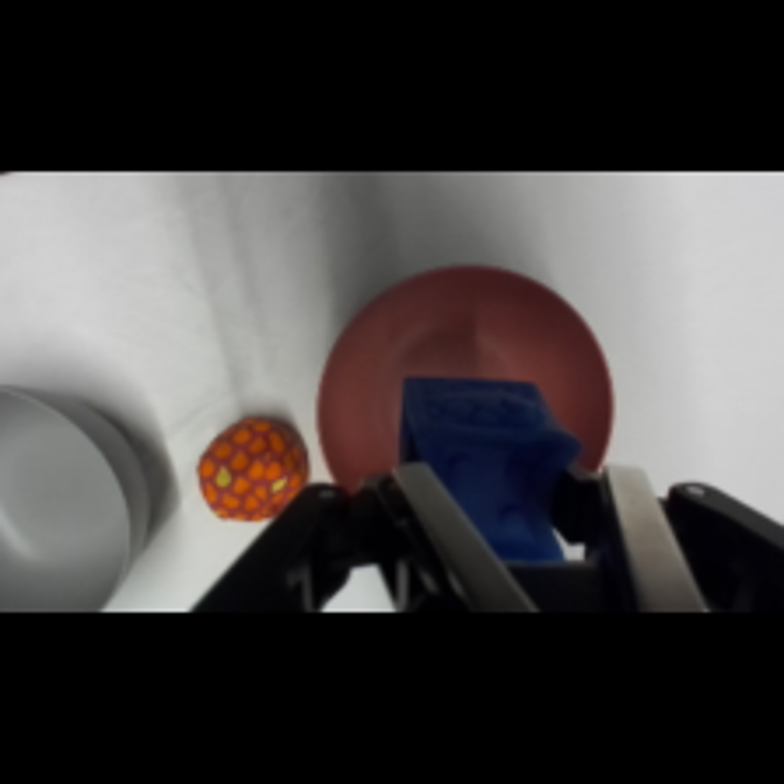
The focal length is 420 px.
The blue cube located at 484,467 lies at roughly thirteen centimetres from the camera.
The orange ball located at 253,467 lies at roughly twenty-six centimetres from the camera.
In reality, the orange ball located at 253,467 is six centimetres wide.
